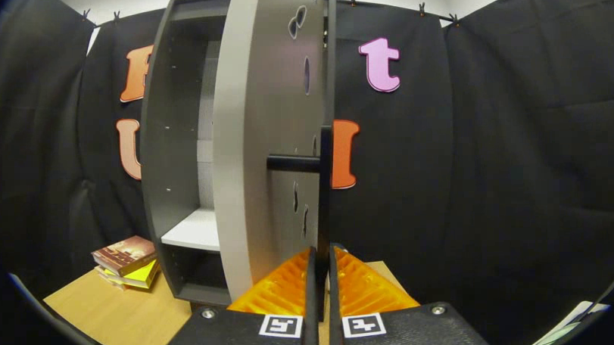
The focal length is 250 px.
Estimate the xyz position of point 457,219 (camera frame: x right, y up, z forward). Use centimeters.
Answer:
(64.1, -25.0, 91.7)

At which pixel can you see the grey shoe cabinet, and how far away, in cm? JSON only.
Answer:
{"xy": [169, 129], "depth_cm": 50.7}

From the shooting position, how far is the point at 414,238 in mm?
937

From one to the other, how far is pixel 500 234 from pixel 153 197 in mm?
1126

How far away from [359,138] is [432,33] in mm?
656

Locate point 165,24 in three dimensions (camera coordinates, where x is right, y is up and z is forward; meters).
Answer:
(-0.317, 0.348, 0.374)

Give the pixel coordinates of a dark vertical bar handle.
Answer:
(325, 166)

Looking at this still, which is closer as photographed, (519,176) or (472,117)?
(519,176)

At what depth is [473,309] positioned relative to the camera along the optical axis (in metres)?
0.761

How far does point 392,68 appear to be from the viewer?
85.3 cm

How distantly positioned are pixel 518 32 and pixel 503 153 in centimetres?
57.0

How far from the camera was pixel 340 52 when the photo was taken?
843 millimetres

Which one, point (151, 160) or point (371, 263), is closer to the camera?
point (151, 160)

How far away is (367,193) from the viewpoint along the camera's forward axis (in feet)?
2.989

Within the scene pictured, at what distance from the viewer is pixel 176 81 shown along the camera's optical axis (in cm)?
50.0

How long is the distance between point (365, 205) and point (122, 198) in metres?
1.007

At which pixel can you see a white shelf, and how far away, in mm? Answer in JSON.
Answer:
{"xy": [196, 231], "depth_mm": 516}

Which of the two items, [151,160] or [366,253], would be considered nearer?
[151,160]

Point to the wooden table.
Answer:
(120, 318)

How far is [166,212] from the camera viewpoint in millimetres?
489

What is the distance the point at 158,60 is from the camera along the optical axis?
39.5cm
